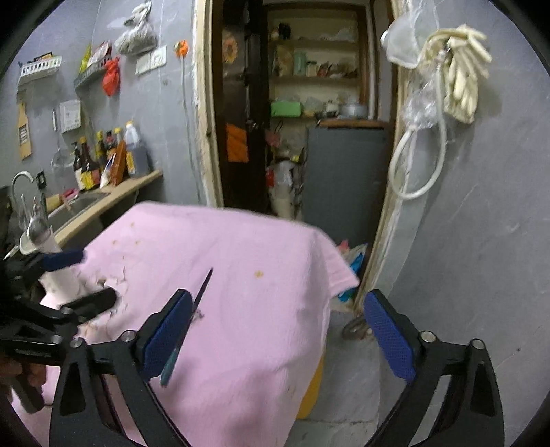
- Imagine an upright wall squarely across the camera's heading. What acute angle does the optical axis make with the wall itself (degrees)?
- 58°
